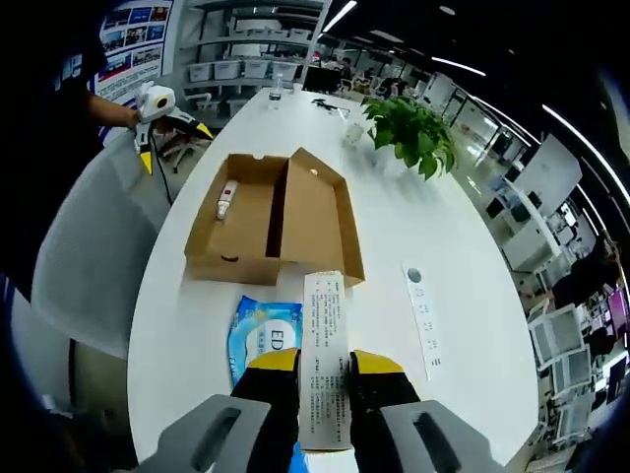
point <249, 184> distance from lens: 50 cm.
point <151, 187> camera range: 34 cm.
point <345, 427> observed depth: 8 cm.
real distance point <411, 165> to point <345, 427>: 71 cm.
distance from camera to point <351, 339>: 35 cm.
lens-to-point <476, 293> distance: 50 cm.
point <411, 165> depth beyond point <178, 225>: 23 cm.
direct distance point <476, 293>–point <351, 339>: 44 cm.
